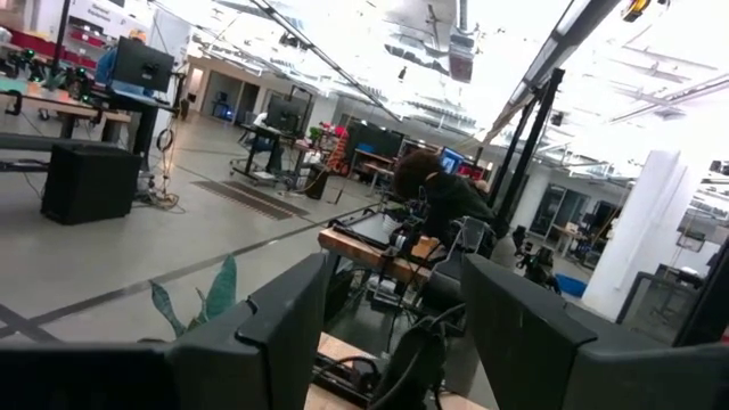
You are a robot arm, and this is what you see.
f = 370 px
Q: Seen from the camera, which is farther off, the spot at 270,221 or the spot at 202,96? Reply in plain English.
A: It's the spot at 202,96.
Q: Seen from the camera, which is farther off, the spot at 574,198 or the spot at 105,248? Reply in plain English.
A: It's the spot at 574,198.
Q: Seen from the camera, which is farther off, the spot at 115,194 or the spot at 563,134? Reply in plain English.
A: It's the spot at 563,134.
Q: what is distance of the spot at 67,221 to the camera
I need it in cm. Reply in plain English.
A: The depth is 277 cm.
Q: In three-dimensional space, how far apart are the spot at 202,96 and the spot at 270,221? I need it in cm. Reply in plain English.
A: About 258 cm, straight-line.
